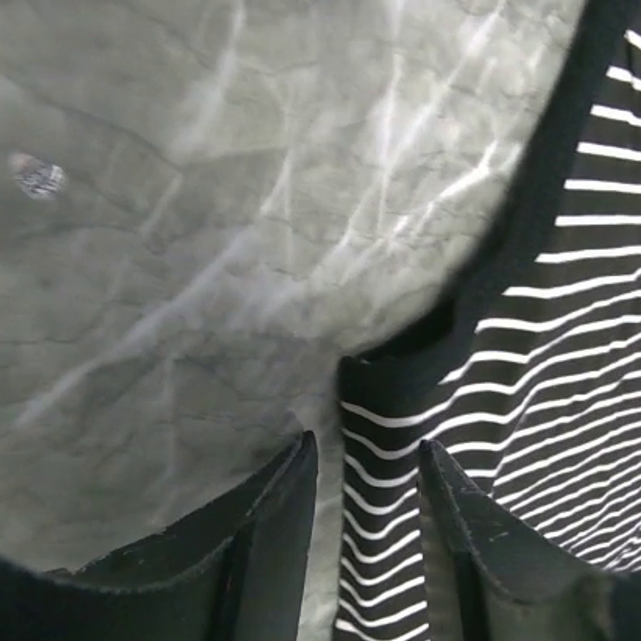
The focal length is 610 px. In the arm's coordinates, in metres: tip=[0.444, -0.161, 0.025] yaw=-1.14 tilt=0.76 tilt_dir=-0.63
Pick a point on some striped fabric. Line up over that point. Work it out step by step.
Striped fabric: at (626, 373)
Where the gripper would land: (341, 432)
Gap right in the image ≈ 0.130 m
Gap up in the image ≈ -0.028 m (measured parallel to the ground, though from here the point appears above the landing spot)
Image right, in the arm's axes = (cos(yaw), sin(yaw)) = (cos(-1.14), sin(-1.14)) = (0.418, -0.909)
Image up, in the arm's axes = (-sin(yaw), cos(yaw)) = (0.909, 0.418)
Move = gap right × image right + gap up × image up = 0.130 × (0.418, -0.909) + (-0.028) × (0.909, 0.418) = (0.029, -0.130) m
Target = tip + move = (0.444, -0.161) + (0.029, -0.130) = (0.473, -0.291) m
Length of the move = √(0.029² + (-0.130)²) = 0.133 m
Lined up before moving (within 0.02 m)? 0.133 ≥ 0.02, so no
